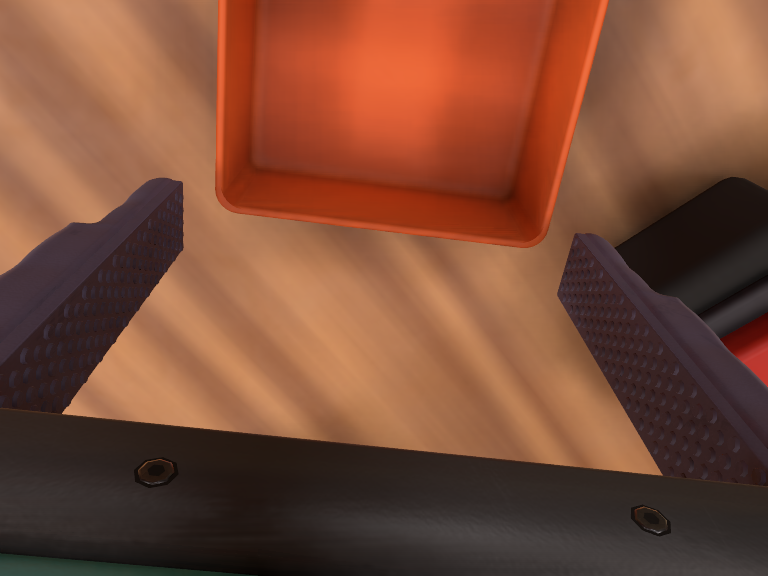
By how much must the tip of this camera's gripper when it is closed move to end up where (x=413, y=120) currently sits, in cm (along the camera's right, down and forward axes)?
(1.4, -5.4, 5.0)

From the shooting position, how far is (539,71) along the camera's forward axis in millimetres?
247

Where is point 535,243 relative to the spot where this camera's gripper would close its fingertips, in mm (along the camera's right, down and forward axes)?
(57, 0, 19)

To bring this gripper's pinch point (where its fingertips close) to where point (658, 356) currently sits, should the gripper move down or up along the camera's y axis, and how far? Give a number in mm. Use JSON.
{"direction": "down", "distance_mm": 32}

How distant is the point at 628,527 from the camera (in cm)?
7.3

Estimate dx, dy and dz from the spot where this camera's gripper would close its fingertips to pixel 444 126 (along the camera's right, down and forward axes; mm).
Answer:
(27, -52, 51)

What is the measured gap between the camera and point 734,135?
0.869 feet

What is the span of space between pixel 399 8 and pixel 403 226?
87 mm

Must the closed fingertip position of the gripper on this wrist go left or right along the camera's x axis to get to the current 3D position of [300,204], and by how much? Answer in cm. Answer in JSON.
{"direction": "left", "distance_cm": 2.9}

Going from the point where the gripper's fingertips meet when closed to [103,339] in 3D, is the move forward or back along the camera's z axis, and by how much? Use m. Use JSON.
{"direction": "back", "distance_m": 0.063}

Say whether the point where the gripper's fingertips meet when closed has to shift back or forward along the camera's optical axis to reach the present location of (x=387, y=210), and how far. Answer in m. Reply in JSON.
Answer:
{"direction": "forward", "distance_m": 0.029}

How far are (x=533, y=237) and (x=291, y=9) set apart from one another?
127mm

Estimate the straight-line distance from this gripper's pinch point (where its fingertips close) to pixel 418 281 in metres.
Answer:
0.088

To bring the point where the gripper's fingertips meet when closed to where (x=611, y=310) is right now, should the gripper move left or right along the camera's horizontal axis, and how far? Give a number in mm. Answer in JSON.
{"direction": "right", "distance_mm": 65}

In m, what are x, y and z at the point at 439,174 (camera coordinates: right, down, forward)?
(0.024, -0.049, 0.267)

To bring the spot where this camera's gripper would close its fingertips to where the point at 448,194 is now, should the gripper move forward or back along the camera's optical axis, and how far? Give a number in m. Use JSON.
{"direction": "forward", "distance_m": 0.059}

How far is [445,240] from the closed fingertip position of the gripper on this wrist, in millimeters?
82

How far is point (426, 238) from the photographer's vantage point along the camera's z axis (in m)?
0.283

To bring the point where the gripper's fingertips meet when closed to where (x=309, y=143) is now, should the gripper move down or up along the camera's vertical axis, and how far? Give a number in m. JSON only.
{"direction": "up", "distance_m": 0.045}

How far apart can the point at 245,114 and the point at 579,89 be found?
12.4 centimetres
